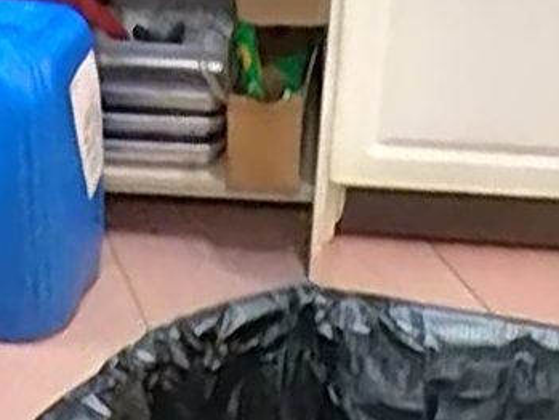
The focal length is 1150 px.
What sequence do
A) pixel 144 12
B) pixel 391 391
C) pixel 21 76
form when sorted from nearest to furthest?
pixel 391 391
pixel 21 76
pixel 144 12

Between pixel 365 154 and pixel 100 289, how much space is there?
17.71 inches

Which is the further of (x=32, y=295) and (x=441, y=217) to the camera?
(x=441, y=217)

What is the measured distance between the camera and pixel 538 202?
67.53 inches

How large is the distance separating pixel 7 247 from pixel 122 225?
288 mm

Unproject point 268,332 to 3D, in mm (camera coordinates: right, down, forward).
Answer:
(-5, 55, 514)

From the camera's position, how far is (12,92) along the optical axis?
1423 mm

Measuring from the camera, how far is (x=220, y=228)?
68.61 inches

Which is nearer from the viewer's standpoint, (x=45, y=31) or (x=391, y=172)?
(x=45, y=31)

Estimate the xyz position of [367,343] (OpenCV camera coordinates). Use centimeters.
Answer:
(4.0, 6.0, 51.5)

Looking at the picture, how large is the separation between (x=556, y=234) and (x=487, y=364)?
52.86 inches

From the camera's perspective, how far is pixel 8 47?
1443 mm

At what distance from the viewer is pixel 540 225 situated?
1791 mm

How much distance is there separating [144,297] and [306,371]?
1215mm

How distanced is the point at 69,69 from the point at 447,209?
24.55 inches

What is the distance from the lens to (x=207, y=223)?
5.659 feet

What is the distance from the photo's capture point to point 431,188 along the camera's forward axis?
5.682 feet

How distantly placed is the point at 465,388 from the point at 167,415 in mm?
131

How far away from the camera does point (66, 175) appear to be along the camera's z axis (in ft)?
4.848

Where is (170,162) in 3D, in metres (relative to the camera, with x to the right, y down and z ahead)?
(-0.165, -0.072, 1.744)

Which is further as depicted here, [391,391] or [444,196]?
[444,196]

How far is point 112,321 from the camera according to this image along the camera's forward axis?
1.710 meters

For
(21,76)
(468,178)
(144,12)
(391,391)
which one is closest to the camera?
(391,391)
